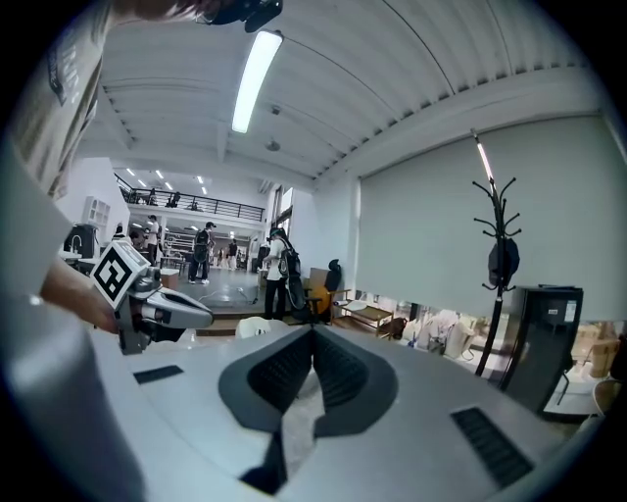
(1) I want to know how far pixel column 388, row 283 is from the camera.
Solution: 1.79m
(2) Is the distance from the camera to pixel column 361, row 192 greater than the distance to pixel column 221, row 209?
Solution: nope
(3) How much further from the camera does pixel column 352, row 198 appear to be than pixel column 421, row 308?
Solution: 0.88m
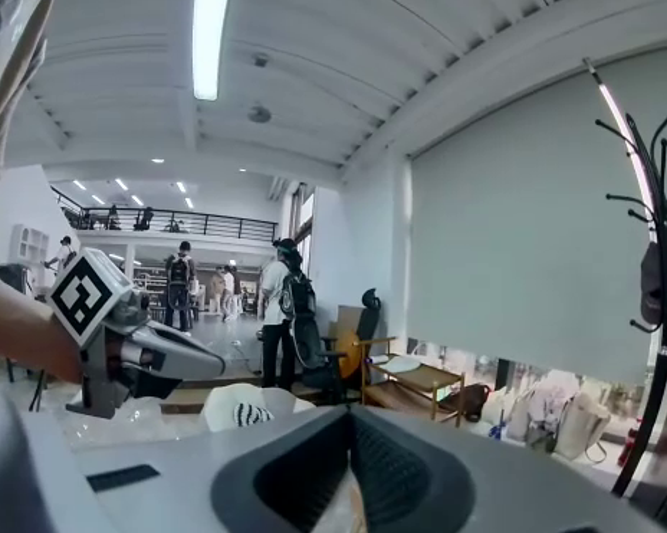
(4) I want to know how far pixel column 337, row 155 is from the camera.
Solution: 2.90m
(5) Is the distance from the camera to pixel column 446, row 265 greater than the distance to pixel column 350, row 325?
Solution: nope
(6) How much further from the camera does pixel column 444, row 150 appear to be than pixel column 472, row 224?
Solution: 0.31m
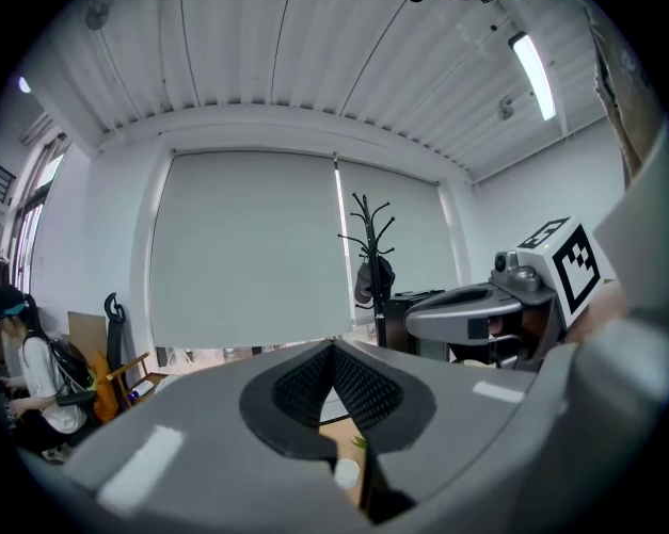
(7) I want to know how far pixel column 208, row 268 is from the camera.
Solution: 1.11m
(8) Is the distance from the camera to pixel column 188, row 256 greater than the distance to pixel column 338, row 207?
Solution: nope
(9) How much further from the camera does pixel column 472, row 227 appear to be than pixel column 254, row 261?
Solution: 0.86m
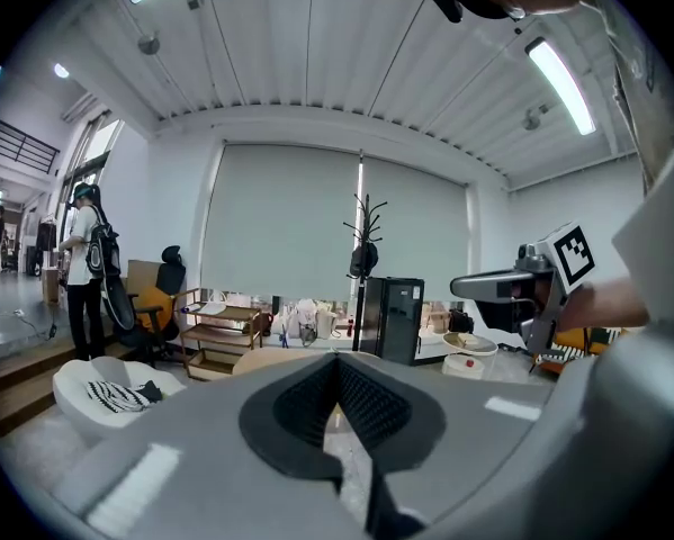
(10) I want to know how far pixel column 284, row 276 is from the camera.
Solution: 1.84m
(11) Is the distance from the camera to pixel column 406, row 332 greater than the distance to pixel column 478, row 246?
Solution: nope
